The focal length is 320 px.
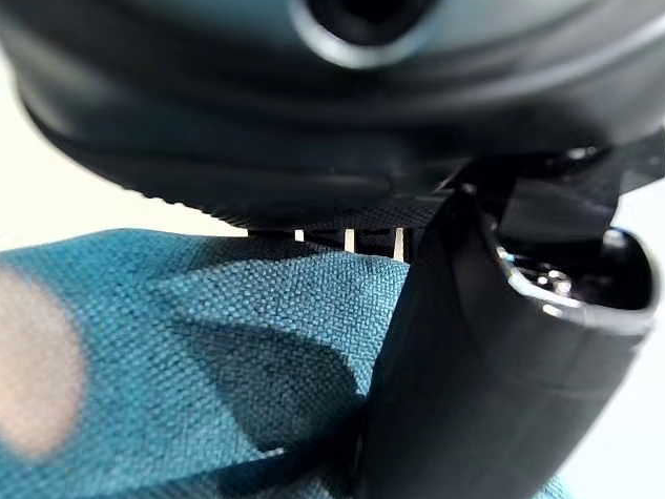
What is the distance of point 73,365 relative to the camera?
0.067 m

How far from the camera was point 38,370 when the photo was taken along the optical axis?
65 mm

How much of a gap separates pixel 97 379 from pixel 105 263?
2.7 centimetres

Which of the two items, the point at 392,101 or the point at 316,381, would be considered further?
the point at 316,381

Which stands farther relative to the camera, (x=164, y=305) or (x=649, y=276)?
(x=164, y=305)

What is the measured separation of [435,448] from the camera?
6.4 centimetres

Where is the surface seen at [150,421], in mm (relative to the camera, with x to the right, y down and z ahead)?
(-37, 35, 65)

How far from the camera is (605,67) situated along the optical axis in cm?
4.2

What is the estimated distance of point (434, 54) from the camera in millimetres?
43

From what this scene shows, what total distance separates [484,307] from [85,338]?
0.081 meters

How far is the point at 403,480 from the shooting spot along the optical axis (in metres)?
0.071

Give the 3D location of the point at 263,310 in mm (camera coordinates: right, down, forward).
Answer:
(-17, 15, 79)

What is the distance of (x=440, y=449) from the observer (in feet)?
0.209

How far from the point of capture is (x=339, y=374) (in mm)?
76

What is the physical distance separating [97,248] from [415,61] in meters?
0.083

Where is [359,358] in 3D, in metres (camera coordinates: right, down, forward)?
(0.007, 0.027, 0.078)

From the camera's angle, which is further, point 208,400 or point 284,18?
point 208,400

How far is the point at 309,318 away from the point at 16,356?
59 millimetres

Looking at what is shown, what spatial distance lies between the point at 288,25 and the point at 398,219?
0.161 feet

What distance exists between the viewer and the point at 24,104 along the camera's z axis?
57mm

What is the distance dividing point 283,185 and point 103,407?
56 mm
